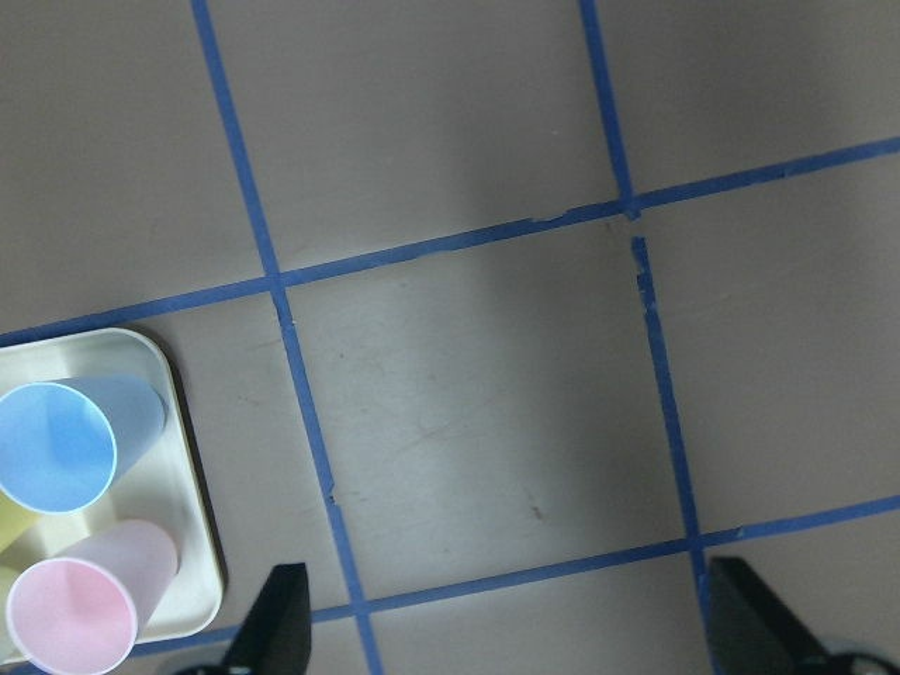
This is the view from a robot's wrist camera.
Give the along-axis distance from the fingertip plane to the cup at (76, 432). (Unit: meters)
0.227
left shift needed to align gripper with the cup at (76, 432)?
yes
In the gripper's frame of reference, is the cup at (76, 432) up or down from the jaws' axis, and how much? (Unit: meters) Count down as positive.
0.022
